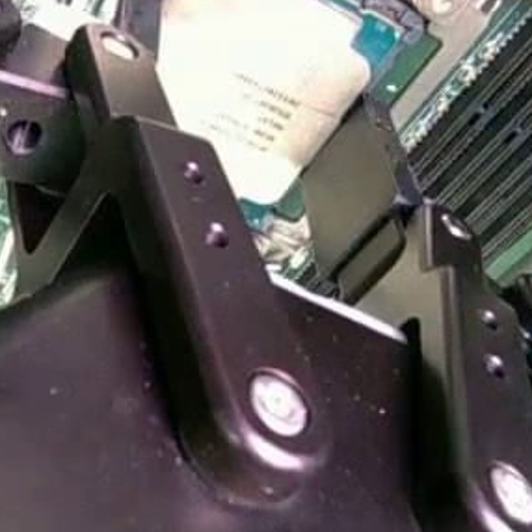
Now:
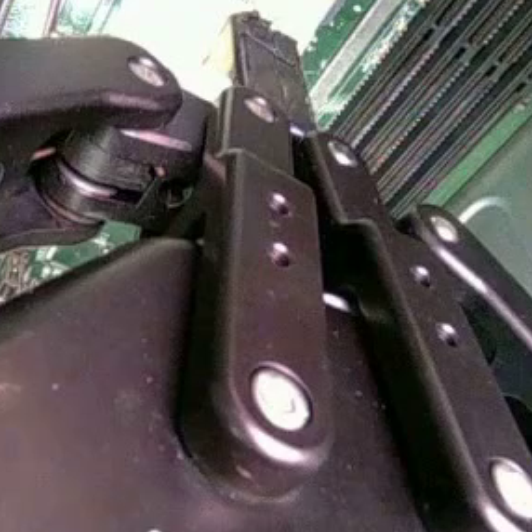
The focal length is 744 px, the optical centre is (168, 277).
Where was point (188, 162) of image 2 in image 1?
moved
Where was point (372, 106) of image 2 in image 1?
hidden
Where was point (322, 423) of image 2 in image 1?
on the gripper
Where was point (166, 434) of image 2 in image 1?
on the gripper
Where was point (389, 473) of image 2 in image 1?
on the gripper
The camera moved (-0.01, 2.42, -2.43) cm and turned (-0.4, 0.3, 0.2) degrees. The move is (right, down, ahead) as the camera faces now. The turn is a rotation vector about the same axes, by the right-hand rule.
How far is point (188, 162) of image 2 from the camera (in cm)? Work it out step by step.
Match in image 1: it moved, so can't triangulate
Depth by eye ≈ 10.9 cm
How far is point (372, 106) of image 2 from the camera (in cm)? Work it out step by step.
Match in image 1: hidden, so can't triangulate
Depth by eye ≈ 19.4 cm
